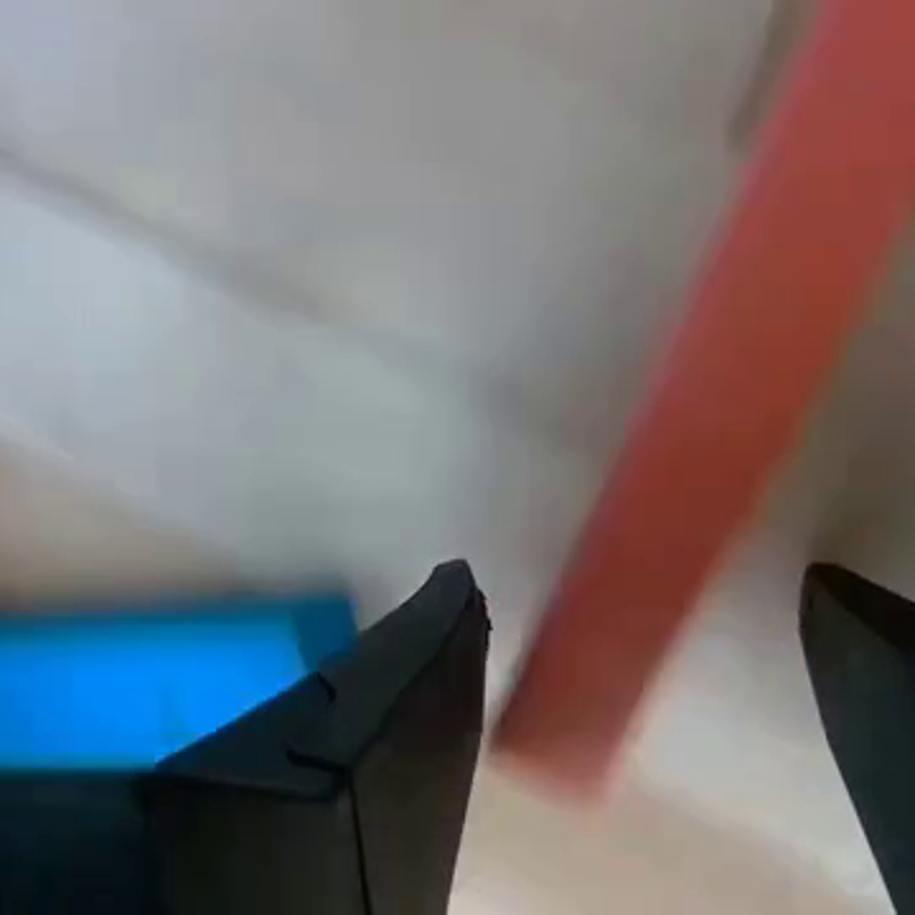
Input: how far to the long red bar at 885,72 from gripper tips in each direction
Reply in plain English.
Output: The long red bar at 885,72 is 2.1 cm right, 6.4 cm up and 0.8 cm back.
